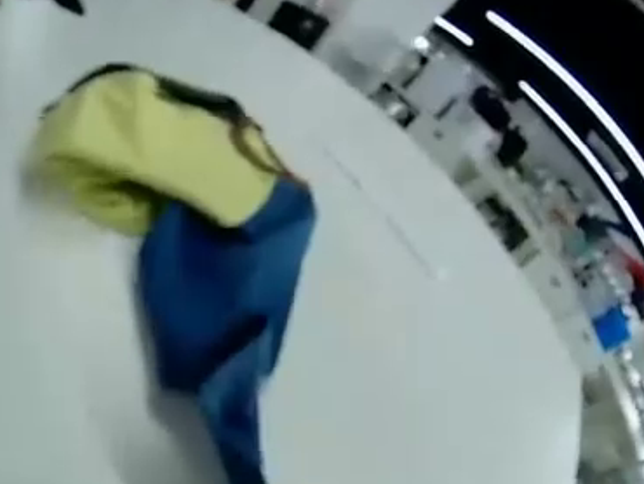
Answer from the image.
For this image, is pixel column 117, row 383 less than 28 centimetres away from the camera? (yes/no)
yes
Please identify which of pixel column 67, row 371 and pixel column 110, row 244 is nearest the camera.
Pixel column 67, row 371 is the nearer one.
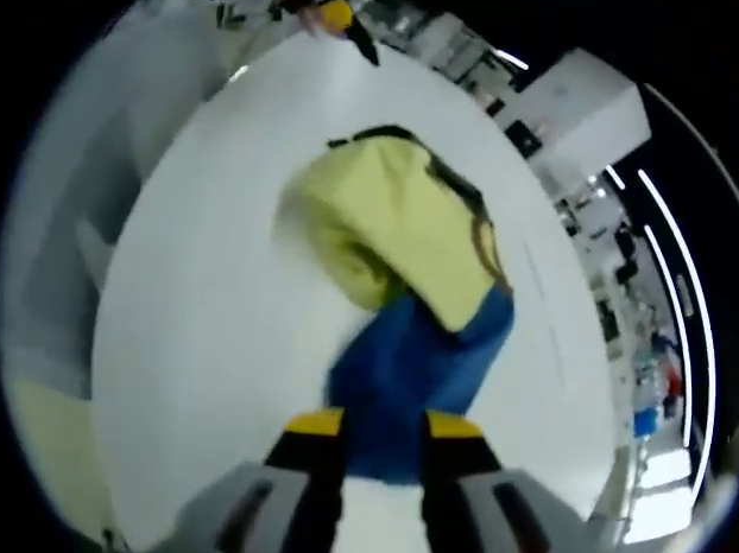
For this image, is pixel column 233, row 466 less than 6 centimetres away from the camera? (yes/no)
no
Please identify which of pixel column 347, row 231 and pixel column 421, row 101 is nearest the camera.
Pixel column 347, row 231 is the nearer one.
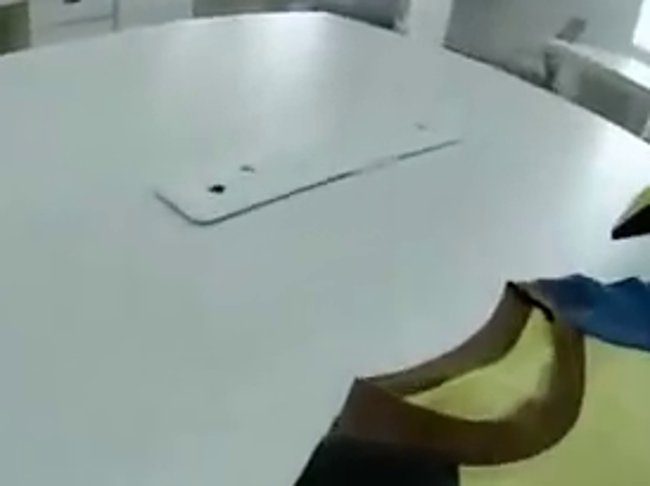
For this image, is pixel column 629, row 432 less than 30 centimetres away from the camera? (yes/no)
yes
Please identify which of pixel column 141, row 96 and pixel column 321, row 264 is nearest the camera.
Pixel column 321, row 264 is the nearer one.
